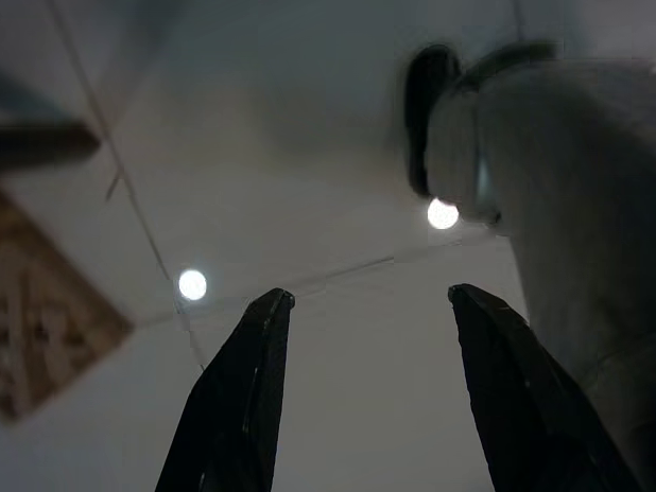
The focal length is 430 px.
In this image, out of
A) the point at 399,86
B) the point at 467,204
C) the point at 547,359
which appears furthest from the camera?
the point at 399,86

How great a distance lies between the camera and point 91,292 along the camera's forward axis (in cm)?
68.9

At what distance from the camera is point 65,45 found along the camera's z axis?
0.593 m

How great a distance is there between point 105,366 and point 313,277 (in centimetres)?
40.6

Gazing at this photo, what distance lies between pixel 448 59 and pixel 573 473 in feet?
1.889

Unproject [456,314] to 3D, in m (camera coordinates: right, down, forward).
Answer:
(0.032, 0.017, 0.106)

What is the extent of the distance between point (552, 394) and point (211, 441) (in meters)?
0.054

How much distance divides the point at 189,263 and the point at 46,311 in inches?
9.38

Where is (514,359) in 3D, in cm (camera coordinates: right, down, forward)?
(3.3, 2.0, 7.6)

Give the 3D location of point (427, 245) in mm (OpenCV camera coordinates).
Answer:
(155, -1, 679)

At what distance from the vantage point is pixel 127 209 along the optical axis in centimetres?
67.0

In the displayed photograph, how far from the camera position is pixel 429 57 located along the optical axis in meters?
0.558

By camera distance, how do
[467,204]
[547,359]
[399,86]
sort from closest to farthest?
[547,359], [467,204], [399,86]

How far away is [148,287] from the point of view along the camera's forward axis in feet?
2.341

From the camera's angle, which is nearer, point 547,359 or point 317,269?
point 547,359

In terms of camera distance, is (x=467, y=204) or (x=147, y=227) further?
(x=147, y=227)

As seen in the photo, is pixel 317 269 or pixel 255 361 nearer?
pixel 255 361

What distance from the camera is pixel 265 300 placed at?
0.317 ft

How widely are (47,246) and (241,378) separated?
0.722 metres

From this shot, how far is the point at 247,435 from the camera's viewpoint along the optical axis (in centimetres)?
6.8

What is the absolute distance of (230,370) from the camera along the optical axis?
77mm

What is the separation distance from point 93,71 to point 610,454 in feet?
2.325

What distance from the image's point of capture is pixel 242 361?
3.09 inches
